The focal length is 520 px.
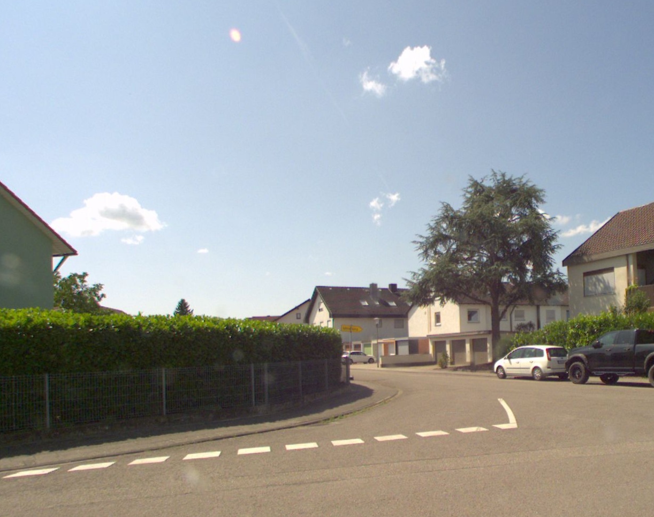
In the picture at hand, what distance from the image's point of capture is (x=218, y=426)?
455 inches

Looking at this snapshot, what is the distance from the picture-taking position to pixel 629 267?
27.1m

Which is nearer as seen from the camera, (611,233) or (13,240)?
(13,240)

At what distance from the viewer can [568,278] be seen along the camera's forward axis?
31573 mm

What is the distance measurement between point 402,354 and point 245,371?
129 feet

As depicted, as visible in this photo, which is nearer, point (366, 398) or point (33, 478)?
point (33, 478)

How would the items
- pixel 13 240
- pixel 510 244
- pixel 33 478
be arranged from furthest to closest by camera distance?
pixel 510 244
pixel 13 240
pixel 33 478

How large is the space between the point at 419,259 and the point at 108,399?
28.0m

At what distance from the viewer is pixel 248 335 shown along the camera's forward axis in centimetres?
1403

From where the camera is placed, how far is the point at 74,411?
1148 cm

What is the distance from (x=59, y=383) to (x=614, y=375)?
59.8ft

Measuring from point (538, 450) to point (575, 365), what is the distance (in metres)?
13.7

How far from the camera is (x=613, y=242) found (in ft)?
96.5

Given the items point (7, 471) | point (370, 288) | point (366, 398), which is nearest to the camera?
point (7, 471)

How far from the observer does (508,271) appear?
31728 millimetres

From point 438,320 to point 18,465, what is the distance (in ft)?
167

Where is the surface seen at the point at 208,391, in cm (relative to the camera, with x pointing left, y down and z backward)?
(275, 324, -1314)

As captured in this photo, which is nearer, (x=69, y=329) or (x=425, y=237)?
(x=69, y=329)

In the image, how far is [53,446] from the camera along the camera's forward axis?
33.5 feet

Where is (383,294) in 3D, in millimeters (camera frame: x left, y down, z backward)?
(-8922, 5263, -77058)

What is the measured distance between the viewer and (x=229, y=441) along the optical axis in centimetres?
953

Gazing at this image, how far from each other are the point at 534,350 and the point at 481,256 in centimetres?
1570

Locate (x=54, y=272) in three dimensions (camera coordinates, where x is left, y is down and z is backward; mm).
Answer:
(11374, 804, -25396)
